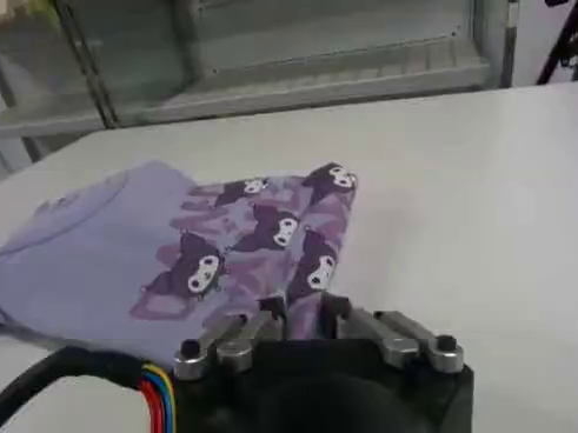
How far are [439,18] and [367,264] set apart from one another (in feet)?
3.665

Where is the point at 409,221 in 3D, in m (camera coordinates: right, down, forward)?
(0.090, 0.004, 0.290)

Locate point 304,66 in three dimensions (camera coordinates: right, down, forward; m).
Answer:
(0.047, -0.458, 1.199)

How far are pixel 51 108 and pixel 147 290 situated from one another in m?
1.502

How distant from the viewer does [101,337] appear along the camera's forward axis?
233mm

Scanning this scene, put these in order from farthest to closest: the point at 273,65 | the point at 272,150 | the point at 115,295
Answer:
the point at 273,65 → the point at 272,150 → the point at 115,295

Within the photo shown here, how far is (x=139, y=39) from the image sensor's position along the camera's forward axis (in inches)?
45.08

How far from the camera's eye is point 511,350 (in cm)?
18.4

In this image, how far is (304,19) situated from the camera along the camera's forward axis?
1.228 metres

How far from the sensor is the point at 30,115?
1433 millimetres

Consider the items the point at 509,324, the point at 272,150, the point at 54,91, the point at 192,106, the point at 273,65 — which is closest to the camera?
the point at 509,324

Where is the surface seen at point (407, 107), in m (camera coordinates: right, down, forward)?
(0.156, -0.143, 0.511)

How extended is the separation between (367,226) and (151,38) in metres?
1.156

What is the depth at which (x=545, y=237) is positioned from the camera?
0.245m

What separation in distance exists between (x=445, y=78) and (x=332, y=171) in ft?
2.277

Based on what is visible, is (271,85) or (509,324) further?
(271,85)

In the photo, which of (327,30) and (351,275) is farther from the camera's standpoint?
(327,30)

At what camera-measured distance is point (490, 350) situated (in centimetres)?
18.6

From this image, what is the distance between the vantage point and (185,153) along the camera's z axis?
0.536 m

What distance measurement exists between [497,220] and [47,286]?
32.1 cm

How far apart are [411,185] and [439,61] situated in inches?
29.68

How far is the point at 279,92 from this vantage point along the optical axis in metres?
1.008

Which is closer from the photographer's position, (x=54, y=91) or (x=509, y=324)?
(x=509, y=324)
